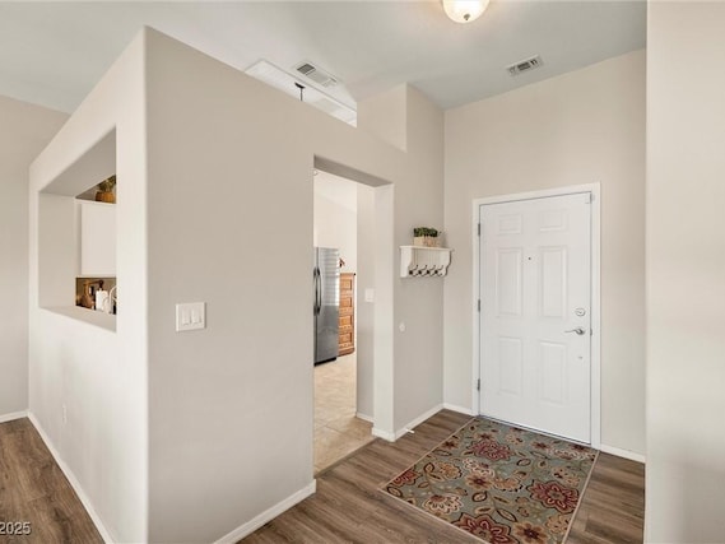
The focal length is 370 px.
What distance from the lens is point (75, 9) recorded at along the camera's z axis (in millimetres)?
2306

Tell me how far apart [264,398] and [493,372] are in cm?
232

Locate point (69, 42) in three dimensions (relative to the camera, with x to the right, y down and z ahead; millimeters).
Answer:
(-2086, -1635, 2634)

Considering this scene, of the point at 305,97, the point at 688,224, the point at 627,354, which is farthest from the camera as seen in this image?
the point at 305,97

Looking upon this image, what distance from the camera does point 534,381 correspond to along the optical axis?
10.8 ft

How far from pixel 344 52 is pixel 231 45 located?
2.71ft

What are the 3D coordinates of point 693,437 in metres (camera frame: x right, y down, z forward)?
(1.17, 0.58, 1.27)

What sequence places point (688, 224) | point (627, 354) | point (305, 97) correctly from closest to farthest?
point (688, 224)
point (627, 354)
point (305, 97)

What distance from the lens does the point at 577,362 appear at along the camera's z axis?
3.05 m

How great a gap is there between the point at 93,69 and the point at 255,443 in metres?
3.17

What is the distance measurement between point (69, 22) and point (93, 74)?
70 centimetres

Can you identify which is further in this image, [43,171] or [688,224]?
[43,171]

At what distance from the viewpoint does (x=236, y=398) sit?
77.5 inches

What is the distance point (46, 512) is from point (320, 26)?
11.3 ft

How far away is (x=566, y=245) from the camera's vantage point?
3.11 metres

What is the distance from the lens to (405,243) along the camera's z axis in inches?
130

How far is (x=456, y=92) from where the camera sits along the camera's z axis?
3432 millimetres

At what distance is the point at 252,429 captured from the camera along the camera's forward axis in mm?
2045

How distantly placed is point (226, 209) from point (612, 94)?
3.06m

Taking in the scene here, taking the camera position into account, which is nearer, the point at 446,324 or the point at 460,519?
the point at 460,519

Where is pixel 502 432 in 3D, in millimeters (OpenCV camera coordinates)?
(1251, 1430, 3249)

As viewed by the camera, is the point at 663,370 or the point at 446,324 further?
the point at 446,324

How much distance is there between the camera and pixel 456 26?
251 cm
